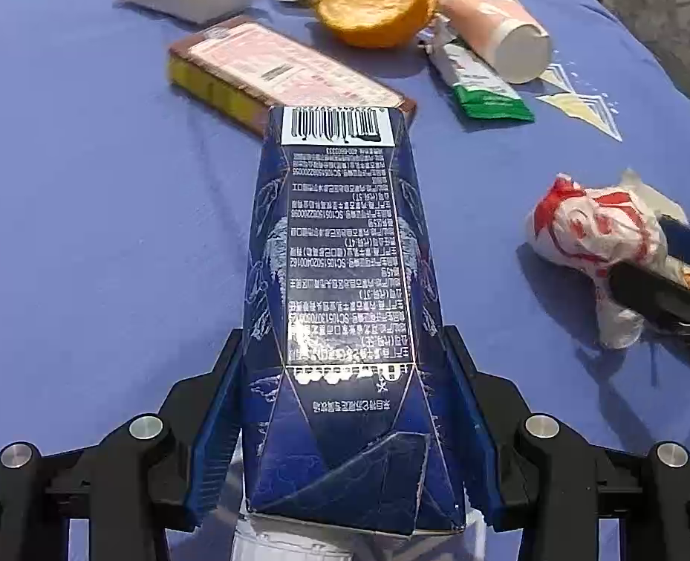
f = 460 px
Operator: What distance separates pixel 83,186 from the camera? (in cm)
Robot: 17.9 cm
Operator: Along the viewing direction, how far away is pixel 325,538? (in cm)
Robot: 8.3 cm
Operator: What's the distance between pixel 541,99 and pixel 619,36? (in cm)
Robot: 29.7 cm
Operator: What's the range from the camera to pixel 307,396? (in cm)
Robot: 9.2 cm
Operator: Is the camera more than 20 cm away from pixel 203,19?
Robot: Yes
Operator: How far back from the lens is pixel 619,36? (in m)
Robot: 0.439 m
